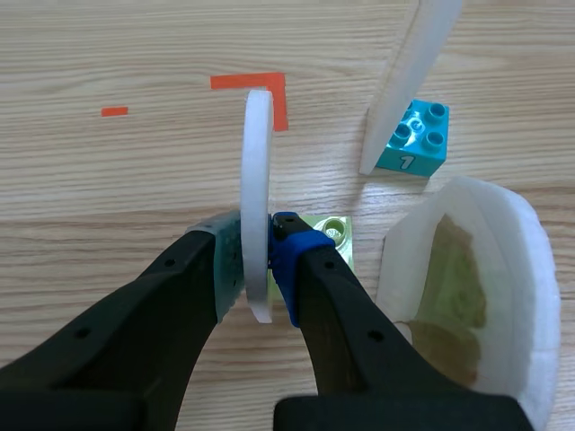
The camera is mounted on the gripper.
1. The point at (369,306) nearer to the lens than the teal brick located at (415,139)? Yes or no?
Yes.
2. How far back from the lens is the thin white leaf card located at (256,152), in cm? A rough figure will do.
9 cm.
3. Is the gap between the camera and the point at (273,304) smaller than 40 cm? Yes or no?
Yes.
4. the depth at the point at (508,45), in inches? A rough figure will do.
9 in.
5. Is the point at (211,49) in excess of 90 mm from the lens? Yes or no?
Yes.
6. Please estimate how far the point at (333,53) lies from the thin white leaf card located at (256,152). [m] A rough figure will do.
0.15 m.
